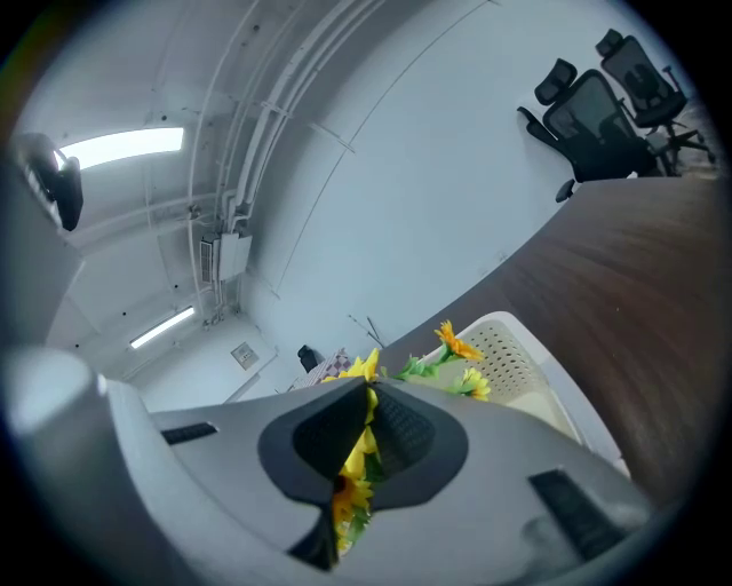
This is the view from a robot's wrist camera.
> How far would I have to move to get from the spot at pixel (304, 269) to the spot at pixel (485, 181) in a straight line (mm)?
2238 millimetres
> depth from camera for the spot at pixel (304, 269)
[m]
2.283 metres
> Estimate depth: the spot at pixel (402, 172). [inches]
52.2 inches
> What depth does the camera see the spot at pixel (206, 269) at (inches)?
76.9 inches
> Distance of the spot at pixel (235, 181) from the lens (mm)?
1815 millimetres
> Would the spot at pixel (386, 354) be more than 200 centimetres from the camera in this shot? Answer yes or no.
no
